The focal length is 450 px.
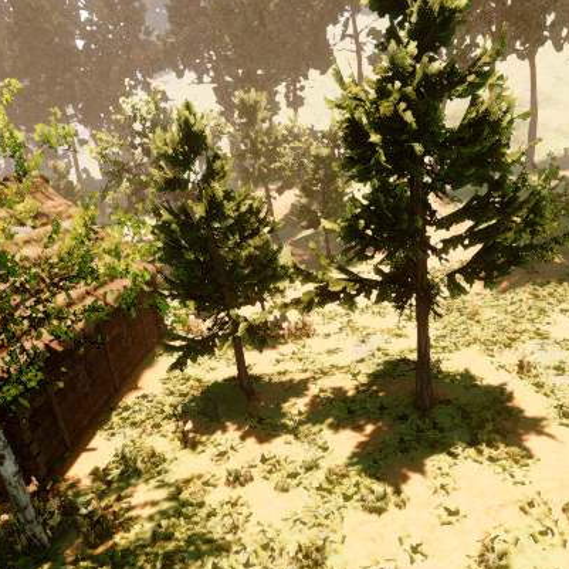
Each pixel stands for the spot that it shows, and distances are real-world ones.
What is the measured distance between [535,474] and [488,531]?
7.25 ft

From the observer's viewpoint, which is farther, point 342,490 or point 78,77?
point 78,77

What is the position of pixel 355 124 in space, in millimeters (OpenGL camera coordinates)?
(1432, 3078, -9561)

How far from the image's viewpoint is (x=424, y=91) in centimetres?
994

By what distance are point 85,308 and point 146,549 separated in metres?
5.59

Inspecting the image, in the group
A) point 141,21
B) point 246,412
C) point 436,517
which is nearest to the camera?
point 436,517

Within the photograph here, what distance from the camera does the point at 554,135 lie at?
62214 millimetres

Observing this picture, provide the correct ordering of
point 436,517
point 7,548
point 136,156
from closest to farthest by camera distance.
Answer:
point 436,517 → point 7,548 → point 136,156

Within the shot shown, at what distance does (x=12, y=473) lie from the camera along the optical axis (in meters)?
9.39

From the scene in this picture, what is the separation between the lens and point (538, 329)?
17039mm

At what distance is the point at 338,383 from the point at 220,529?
648 cm

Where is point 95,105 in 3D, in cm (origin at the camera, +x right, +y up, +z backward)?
(-2489, 2287, -6560)

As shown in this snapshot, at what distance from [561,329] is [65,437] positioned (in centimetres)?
1785

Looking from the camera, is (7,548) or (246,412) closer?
(7,548)

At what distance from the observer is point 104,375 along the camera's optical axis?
16772 millimetres

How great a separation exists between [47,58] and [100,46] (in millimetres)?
6977

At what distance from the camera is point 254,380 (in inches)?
647

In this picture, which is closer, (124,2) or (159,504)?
(159,504)

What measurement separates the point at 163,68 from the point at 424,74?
221 feet

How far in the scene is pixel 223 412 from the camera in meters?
14.3

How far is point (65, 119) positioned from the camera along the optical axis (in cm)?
6683

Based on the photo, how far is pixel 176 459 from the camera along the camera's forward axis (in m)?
12.8

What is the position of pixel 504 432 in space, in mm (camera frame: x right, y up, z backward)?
(5827, -3951, -11339)
